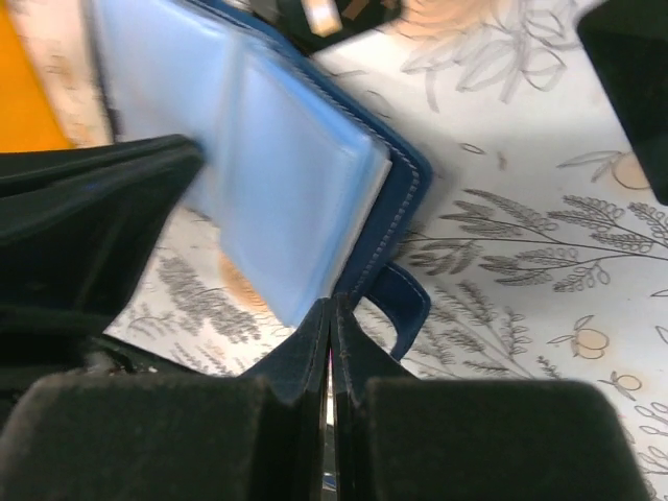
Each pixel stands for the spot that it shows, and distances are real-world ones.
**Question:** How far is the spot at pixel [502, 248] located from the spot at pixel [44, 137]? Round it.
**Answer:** That's roughly 10 inches.

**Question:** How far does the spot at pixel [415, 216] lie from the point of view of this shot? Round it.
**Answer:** Approximately 6 inches.

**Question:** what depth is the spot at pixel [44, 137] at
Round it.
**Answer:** Around 9 inches.

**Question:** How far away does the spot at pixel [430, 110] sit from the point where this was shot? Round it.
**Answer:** It's 5 inches away.

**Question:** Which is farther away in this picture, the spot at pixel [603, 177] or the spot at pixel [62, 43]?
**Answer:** The spot at pixel [62, 43], I'd say.

